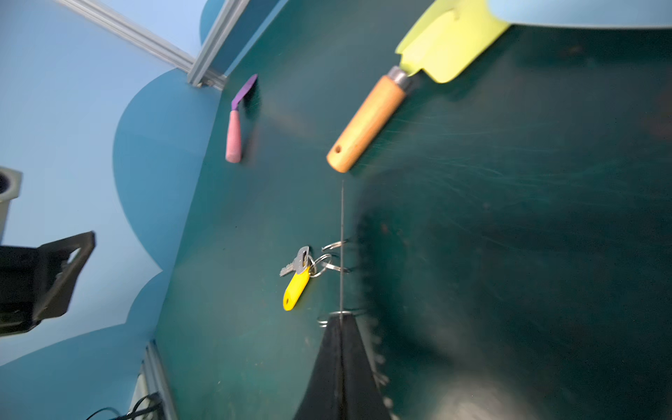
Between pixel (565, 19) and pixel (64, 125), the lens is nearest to pixel (565, 19).
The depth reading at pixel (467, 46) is 6 inches.
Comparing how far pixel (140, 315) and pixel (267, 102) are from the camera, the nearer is pixel (267, 102).
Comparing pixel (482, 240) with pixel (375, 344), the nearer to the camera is pixel (482, 240).
